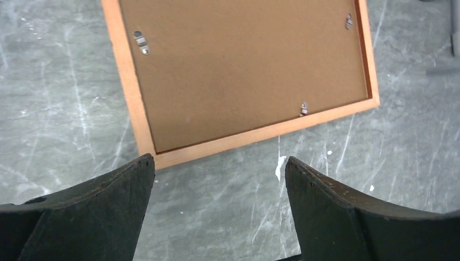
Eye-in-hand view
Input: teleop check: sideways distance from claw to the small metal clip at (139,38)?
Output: 3 in left
